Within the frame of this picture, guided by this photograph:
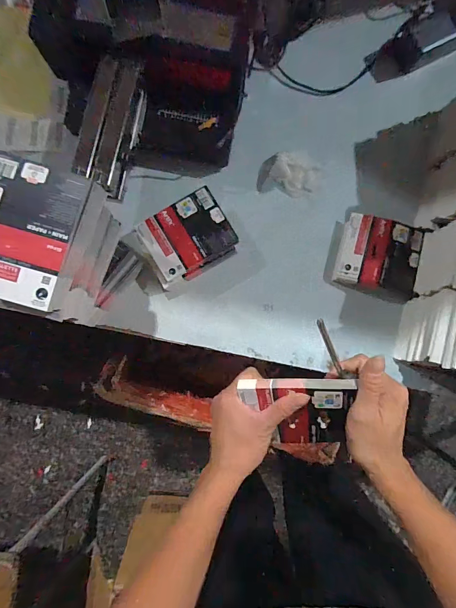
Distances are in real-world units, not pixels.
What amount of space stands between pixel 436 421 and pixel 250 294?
101.6cm

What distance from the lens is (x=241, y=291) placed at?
557mm

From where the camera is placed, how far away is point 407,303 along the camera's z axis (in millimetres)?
549

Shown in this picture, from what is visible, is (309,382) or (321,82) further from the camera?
(321,82)

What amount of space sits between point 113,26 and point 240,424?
50.4 cm

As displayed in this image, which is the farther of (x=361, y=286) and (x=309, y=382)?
(x=361, y=286)

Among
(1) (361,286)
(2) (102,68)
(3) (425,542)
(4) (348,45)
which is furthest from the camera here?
(4) (348,45)

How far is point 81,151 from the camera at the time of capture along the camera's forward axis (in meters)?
0.44

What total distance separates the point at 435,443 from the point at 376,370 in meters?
1.15

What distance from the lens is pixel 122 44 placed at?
429 millimetres

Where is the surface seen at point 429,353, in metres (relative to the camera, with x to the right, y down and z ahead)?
(0.286, 0.071, 0.471)

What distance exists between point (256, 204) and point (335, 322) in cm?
23.6

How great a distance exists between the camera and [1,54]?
0.50 metres

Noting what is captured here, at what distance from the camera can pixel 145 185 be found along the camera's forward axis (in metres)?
0.52

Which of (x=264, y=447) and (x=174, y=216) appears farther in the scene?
(x=174, y=216)

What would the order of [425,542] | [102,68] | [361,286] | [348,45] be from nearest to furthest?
1. [425,542]
2. [102,68]
3. [361,286]
4. [348,45]

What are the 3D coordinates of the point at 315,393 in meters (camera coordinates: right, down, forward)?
(0.082, 0.084, 0.311)

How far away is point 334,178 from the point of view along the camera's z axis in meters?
0.56

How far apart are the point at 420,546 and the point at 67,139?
699 millimetres

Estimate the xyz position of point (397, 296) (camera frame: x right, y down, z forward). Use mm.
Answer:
(274, -12, 536)

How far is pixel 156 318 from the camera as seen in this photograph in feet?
1.77

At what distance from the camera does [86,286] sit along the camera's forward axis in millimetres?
382

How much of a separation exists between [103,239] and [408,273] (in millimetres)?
463
